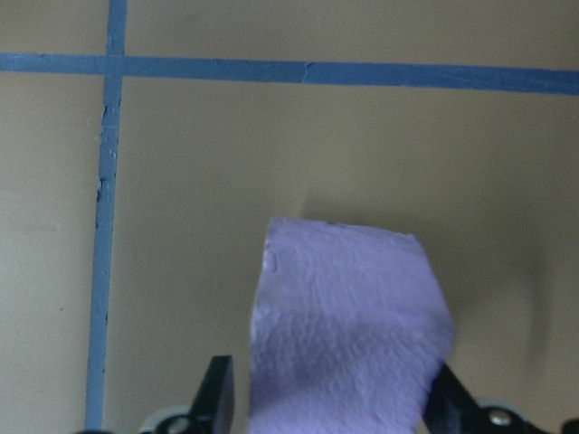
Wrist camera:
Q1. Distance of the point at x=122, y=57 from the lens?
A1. I'd estimate 20.6 centimeters.

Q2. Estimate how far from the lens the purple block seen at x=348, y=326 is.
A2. 12.6 centimeters or so.

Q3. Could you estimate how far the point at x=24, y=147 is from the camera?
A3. Roughly 22.0 centimeters from the viewpoint.

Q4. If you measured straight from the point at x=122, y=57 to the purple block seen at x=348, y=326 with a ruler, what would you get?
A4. I get 17.0 centimeters.

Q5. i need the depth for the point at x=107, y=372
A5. Approximately 22.0 centimeters.

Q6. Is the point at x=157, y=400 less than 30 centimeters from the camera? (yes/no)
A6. yes

